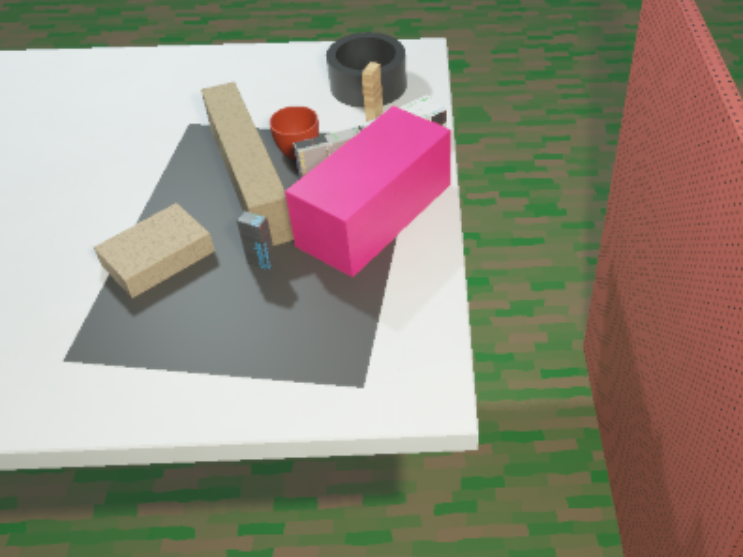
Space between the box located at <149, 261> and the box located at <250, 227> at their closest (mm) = 41 millimetres
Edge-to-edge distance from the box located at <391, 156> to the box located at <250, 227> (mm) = 26 millimetres
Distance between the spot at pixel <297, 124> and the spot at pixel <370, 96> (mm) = 94 millimetres
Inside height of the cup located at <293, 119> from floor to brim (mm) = 40 millimetres
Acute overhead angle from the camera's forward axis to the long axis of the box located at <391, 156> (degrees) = 43 deg
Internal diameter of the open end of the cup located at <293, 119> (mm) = 53 millimetres
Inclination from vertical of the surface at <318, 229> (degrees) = 0 deg
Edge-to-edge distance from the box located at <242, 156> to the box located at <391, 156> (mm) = 7 millimetres
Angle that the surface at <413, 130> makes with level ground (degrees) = 0 deg
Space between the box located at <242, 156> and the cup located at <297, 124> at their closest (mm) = 18 millimetres
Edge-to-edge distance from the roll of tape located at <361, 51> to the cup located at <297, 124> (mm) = 75 millimetres
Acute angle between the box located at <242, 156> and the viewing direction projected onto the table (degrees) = 16 deg
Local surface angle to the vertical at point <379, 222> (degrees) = 0 deg
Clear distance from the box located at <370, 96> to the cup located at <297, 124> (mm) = 66 millimetres
